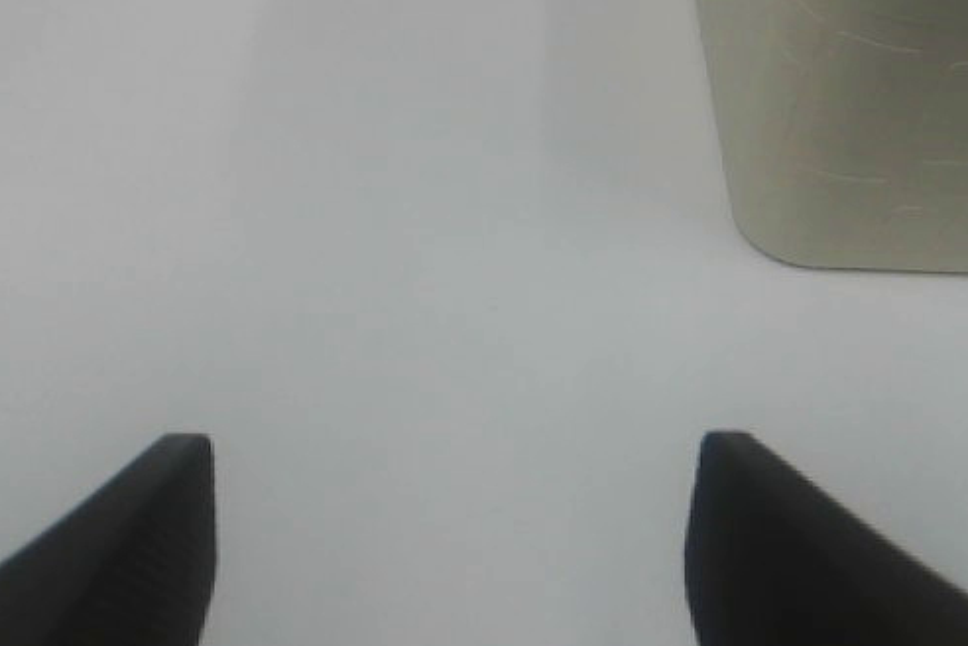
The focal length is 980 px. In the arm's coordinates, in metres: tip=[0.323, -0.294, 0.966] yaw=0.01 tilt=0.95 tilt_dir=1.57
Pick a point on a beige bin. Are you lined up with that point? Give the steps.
Beige bin: pixel (894, 65)
Spot straight below the gripper: below the image
Error right in the image ≈ 0.158 m
Error up in the image ≈ 0.199 m
Image right, in the arm's axes = (cos(yaw), sin(yaw)) = (cos(0.01), sin(0.01)) = (1.000, 0.010)
Image up, in the arm's axes = (-sin(yaw), cos(yaw)) = (-0.010, 1.000)
Move = error right × image right + error up × image up = 0.158 × (1.000, 0.010) + 0.199 × (-0.010, 1.000) = (0.156, 0.201) m
Target = tip + move = (0.323, -0.294) + (0.156, 0.201) = (0.479, -0.093) m
Distance to move = √(0.156² + 0.201²) = 0.254 m
Lined up (within 0.02 m)? 0.254 ≥ 0.02, so no
